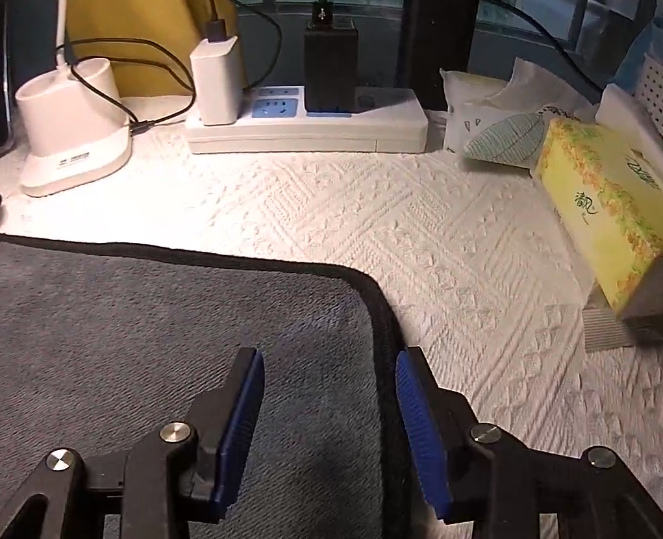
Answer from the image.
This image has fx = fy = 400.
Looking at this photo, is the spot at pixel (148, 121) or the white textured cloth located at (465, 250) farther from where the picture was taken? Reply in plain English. It's the spot at pixel (148, 121).
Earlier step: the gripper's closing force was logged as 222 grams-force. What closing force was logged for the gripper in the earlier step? The logged closing force was 222 grams-force.
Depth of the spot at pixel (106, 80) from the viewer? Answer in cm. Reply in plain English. Approximately 27 centimeters.
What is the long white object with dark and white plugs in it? A power strip
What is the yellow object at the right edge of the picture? It is a tissue box with a floral design.
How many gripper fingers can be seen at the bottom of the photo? Two fingers
